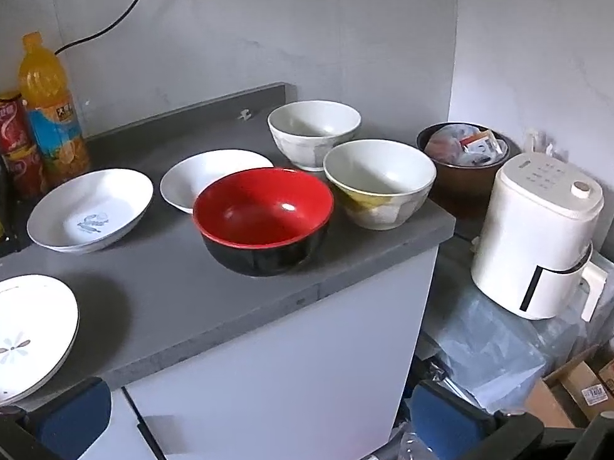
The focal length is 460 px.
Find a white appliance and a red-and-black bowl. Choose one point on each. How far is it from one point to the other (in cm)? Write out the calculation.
White appliance: at (538, 239), depth ≈ 64.9 cm
Red-and-black bowl: at (264, 221), depth ≈ 60.4 cm
Difference in the image plane ≈ 44.4 cm
Depth difference = 64.9 - 60.4 = 4.5 cm
Distance = sqrt(difference in the image plane^2 + depth difference^2) = sqrt(44.4^2 + 4.5^2) = 44.6 cm
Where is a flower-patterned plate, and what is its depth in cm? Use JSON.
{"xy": [9, 340], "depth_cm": 47.1}
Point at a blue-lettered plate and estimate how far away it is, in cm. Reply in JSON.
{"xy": [90, 218], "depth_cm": 65.9}
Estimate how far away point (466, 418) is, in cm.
9.0
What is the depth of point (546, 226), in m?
0.630
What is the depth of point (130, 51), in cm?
77.6
